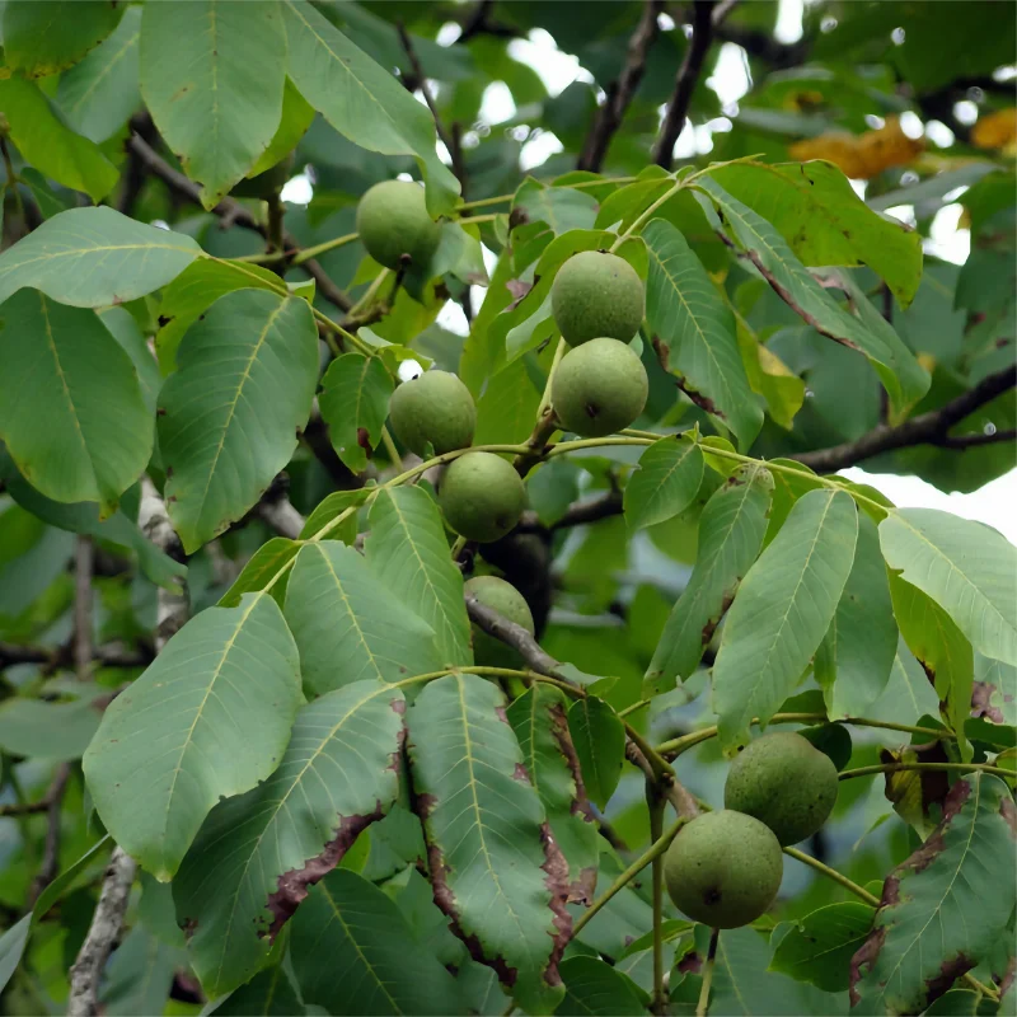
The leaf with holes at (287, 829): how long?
12.8 cm
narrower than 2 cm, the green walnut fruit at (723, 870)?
nope
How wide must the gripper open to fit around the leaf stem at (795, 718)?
0.4 cm
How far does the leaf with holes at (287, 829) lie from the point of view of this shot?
73.0 cm
